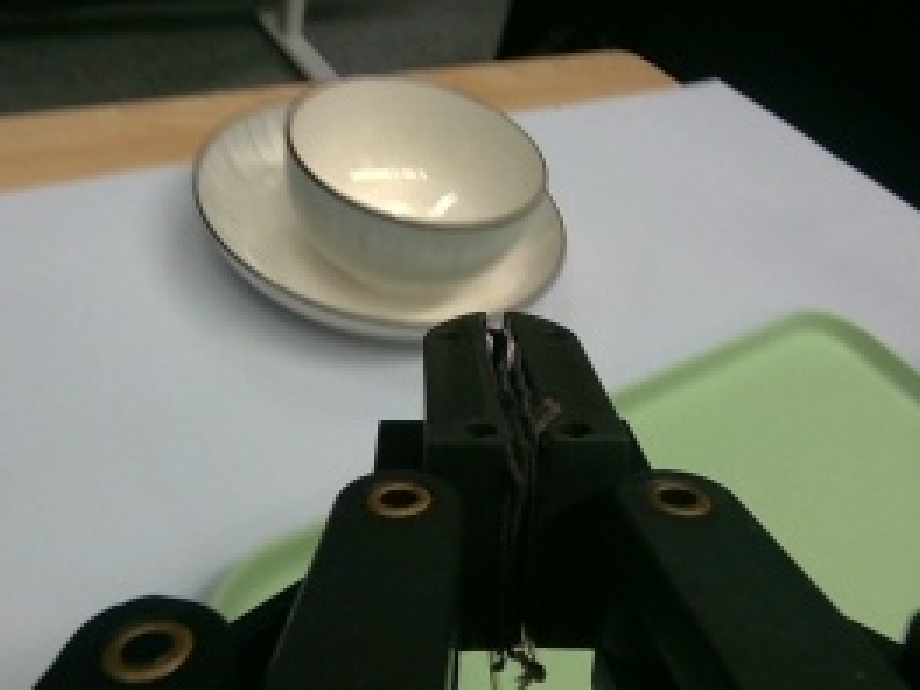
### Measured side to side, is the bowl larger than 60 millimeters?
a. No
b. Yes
b

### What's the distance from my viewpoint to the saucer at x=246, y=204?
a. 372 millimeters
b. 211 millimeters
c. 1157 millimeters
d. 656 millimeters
a

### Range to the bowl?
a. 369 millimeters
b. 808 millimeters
a

